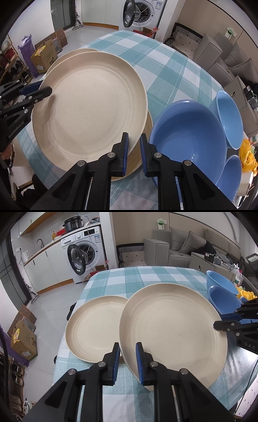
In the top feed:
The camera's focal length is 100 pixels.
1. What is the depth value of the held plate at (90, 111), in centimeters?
I'd say 14.5 cm.
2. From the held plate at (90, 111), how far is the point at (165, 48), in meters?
0.430 m or so.
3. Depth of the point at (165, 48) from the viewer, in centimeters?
Approximately 37.4 cm.
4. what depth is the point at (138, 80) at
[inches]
Depth: 5.7 in.
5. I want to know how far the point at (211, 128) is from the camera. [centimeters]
The point at (211, 128) sits about 15.3 cm away.
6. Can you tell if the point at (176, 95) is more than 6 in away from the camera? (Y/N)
Y
